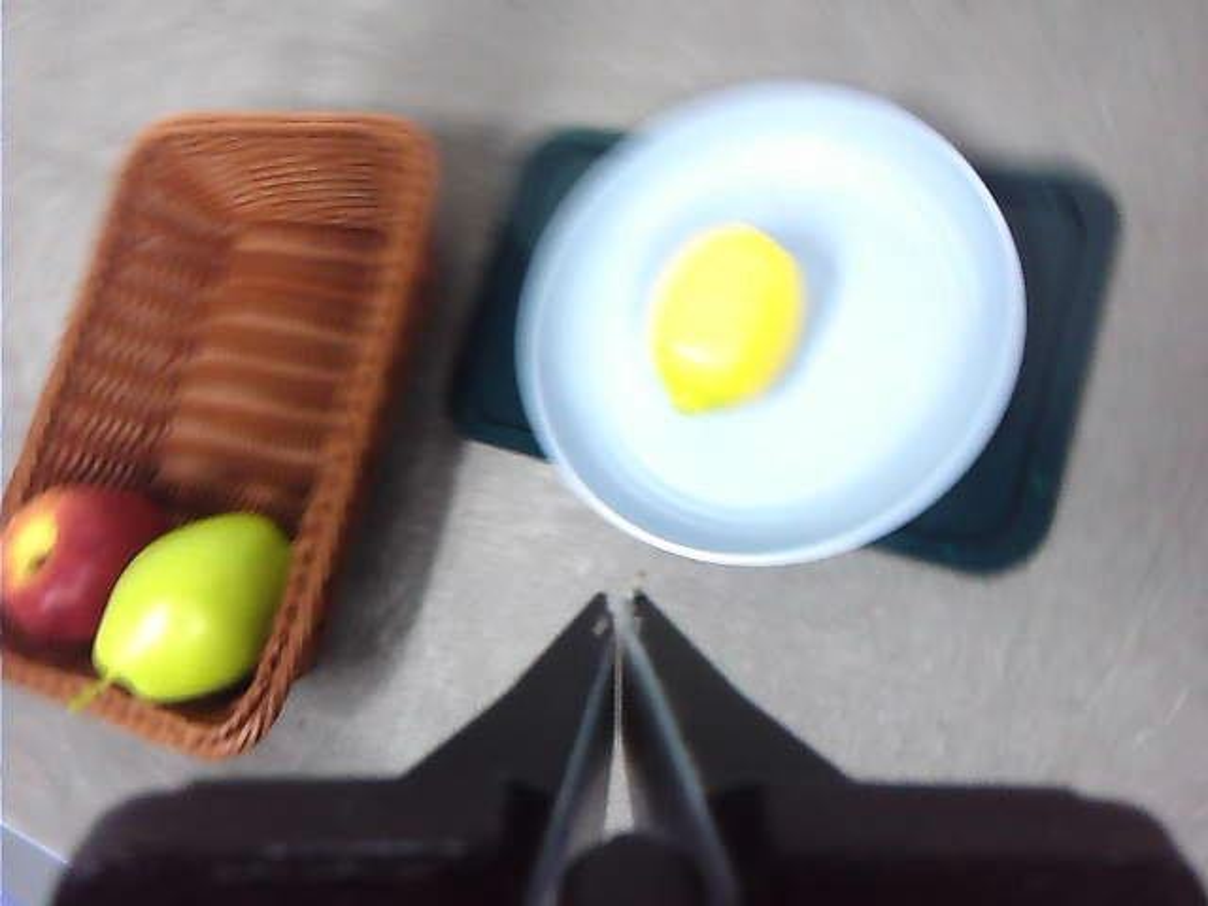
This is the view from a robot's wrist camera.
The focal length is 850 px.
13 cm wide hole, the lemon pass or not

yes

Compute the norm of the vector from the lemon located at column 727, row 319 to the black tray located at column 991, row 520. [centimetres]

12.3 cm

